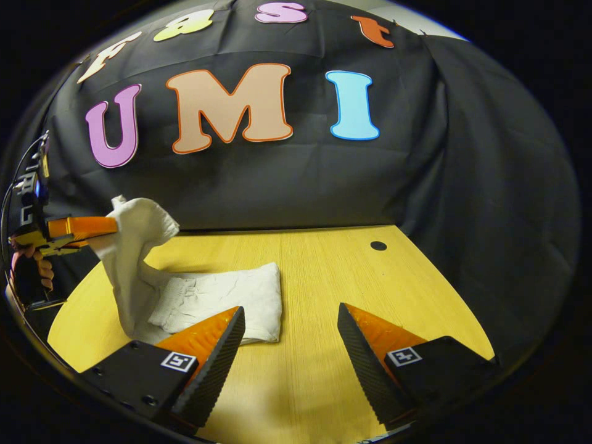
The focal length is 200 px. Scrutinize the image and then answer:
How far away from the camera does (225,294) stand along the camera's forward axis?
1.371 feet

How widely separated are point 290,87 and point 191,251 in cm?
73.8

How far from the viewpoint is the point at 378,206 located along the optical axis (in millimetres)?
762

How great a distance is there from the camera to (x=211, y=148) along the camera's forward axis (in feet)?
1.81

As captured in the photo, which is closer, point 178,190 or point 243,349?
point 243,349

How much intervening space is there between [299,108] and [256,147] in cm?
20.3

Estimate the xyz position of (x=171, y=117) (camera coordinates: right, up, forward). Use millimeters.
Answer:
(-399, 391, 461)

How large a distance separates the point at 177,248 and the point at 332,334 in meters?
0.65

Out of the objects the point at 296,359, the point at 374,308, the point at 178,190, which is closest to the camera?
the point at 296,359

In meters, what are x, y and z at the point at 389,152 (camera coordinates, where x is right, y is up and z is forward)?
(0.360, 0.303, 0.659)

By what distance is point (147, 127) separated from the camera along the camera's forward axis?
45.3 centimetres

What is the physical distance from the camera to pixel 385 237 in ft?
2.38

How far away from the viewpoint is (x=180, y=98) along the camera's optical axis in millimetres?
430

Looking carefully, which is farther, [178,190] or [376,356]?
[178,190]

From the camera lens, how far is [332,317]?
15.62 inches

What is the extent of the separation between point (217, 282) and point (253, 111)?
571mm

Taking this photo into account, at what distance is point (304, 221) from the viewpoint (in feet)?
2.43

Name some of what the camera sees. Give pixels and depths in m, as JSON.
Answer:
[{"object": "trousers", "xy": [213, 296], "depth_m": 0.414}]
